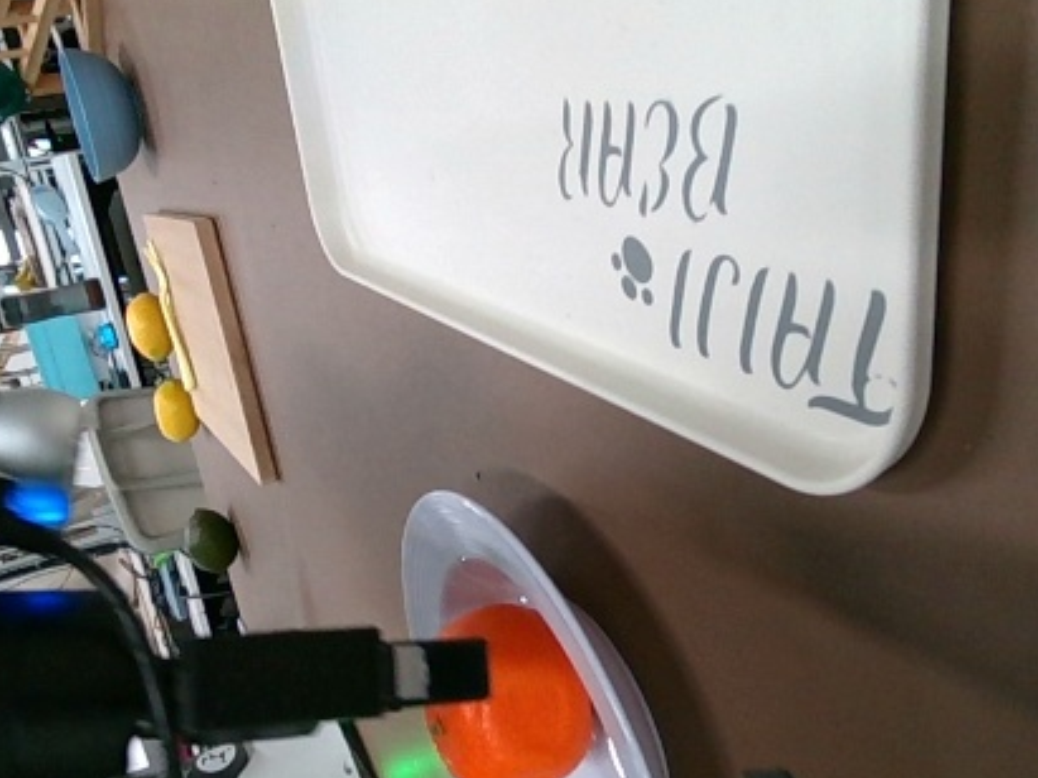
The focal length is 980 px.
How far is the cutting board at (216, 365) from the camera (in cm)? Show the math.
Real size ≈ 24.3 cm
Edge pixels: (178, 215), (241, 463)
Apparent size = √((241 − 178)² + (463 − 215)²) = 256 px
Depth = focal length × real size ÷ apparent size = 980 × 24.3 ÷ 256 = 93.0 cm
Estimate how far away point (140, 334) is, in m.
1.192
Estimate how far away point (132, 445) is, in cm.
222.0
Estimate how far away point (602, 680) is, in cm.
30.3
